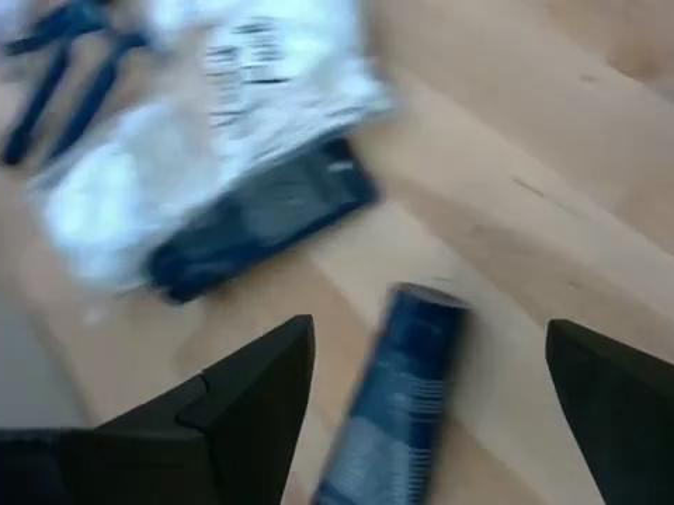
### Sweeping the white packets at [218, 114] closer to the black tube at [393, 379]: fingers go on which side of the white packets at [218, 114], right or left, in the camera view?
left

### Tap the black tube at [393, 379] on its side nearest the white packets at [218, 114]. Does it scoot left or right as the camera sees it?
right

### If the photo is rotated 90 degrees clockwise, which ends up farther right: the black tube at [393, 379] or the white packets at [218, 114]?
the white packets

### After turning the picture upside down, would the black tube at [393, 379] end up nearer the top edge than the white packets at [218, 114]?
yes

